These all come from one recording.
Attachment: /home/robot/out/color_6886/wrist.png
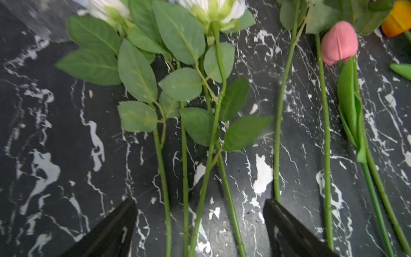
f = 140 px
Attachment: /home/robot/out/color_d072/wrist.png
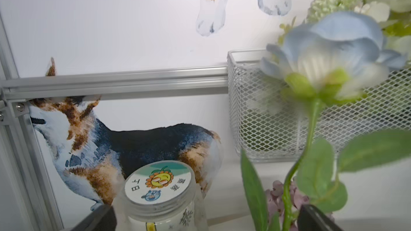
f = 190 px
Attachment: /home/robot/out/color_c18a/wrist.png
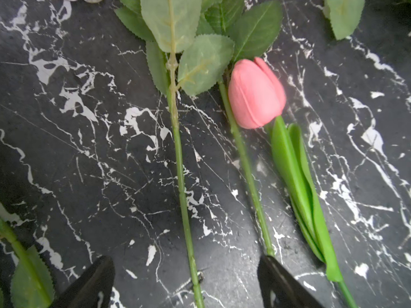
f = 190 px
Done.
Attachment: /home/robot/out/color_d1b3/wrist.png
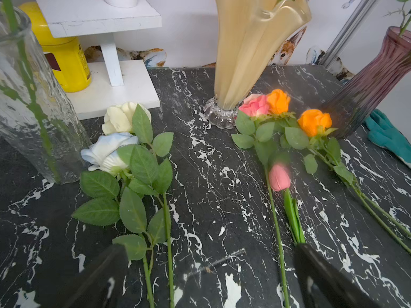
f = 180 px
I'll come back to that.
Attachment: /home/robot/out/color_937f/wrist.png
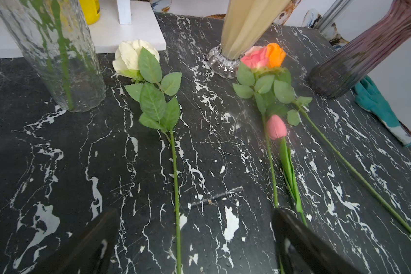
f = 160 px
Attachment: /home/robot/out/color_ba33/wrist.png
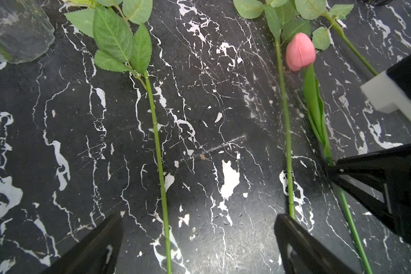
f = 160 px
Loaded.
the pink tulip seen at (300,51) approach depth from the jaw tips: 7.2 inches
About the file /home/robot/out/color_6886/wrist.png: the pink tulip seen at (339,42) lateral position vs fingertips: right: 6.7 inches
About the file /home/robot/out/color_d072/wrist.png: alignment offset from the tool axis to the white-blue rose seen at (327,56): right: 3.2 inches, up: 2.2 inches
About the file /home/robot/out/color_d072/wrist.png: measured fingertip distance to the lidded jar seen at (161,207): 4.5 inches
